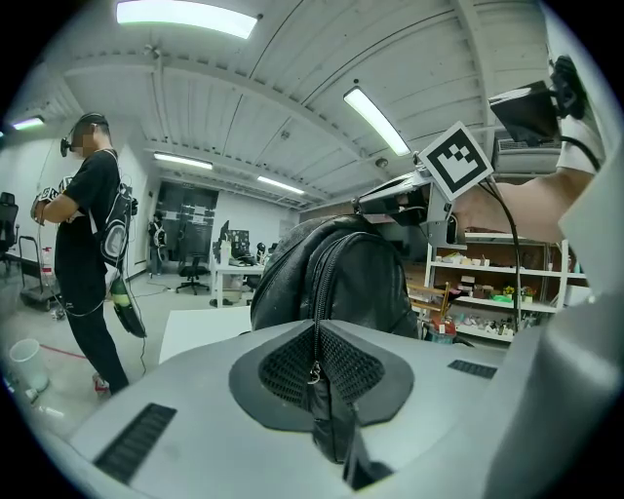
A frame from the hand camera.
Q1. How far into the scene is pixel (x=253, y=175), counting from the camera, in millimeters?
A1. Approx. 3010mm

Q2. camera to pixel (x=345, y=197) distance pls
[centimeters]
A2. Approx. 385.4cm

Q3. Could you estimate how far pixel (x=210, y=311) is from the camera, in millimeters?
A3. Approx. 422mm

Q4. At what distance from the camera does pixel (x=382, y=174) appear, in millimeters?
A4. Approx. 2638mm

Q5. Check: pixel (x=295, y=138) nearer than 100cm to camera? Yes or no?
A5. No

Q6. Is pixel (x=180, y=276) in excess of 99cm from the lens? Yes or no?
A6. Yes

